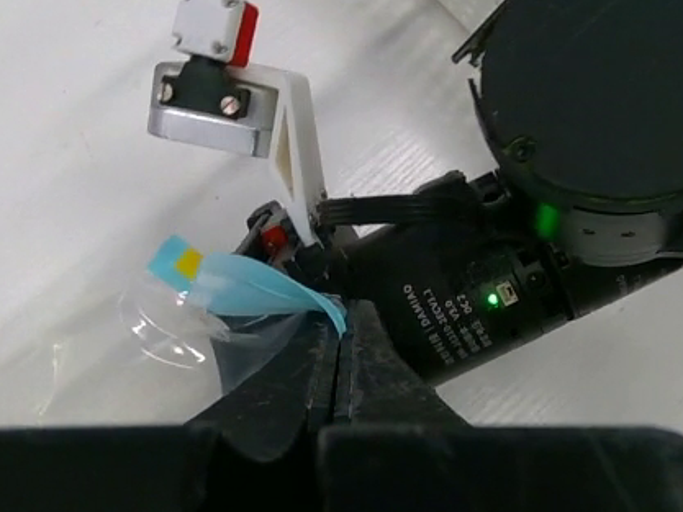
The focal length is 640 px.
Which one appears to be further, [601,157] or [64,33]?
[64,33]

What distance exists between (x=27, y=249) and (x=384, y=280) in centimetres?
19.3

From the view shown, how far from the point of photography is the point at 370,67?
338 mm

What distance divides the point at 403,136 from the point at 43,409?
214 mm

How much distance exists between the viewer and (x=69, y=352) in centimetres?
29.5

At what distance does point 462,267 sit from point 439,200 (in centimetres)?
2.2

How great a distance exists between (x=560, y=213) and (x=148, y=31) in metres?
0.267

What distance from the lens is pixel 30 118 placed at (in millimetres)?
313

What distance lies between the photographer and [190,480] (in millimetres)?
37

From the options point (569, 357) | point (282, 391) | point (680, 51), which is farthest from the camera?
point (569, 357)

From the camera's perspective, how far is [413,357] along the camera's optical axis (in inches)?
7.57

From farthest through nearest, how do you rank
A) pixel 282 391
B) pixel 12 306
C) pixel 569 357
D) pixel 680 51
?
pixel 569 357
pixel 12 306
pixel 680 51
pixel 282 391

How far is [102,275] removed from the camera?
303 millimetres

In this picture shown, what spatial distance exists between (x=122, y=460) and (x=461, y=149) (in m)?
0.318

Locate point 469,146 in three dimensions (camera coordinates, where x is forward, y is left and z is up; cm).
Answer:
(33.7, -6.8, 5.8)

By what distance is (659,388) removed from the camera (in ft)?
1.064

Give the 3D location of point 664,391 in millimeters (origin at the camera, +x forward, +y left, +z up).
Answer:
(325, -167, -70)

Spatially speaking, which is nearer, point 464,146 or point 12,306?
point 12,306

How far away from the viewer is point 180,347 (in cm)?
30.1

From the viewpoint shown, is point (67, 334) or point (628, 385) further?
point (628, 385)

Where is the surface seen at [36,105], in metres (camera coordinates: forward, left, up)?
(0.315, 0.148, 0.073)

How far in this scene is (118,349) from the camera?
0.977ft

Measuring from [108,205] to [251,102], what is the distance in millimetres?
147
